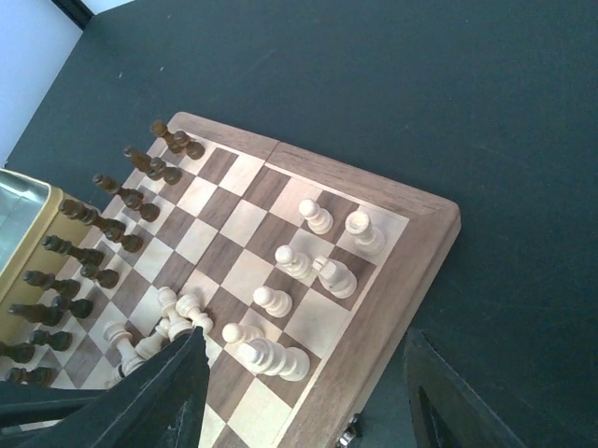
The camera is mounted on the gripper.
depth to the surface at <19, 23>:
25 in
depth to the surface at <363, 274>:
8 in
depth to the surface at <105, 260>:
12 in
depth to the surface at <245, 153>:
12 in
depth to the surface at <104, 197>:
16 in
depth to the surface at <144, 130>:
17 in
